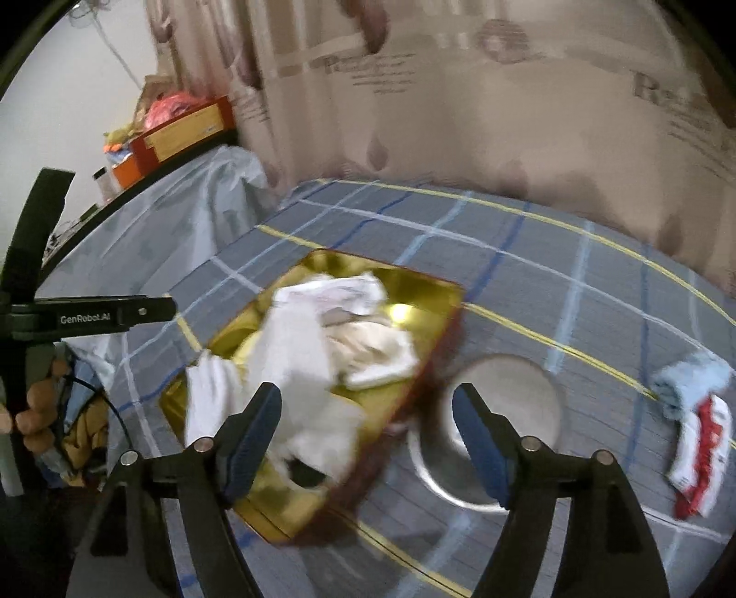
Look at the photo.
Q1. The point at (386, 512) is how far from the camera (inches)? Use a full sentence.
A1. The estimated depth of the point at (386, 512) from the camera is 6.2 inches.

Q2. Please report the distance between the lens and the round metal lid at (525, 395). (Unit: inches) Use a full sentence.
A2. The round metal lid at (525, 395) appears at a camera distance of 6.1 inches.

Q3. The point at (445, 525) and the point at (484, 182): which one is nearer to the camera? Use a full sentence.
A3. Of the point at (445, 525) and the point at (484, 182), nearest the camera position is the point at (445, 525).

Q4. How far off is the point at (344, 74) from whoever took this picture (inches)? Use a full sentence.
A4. The estimated depth of the point at (344, 74) from the camera is 16.0 inches.

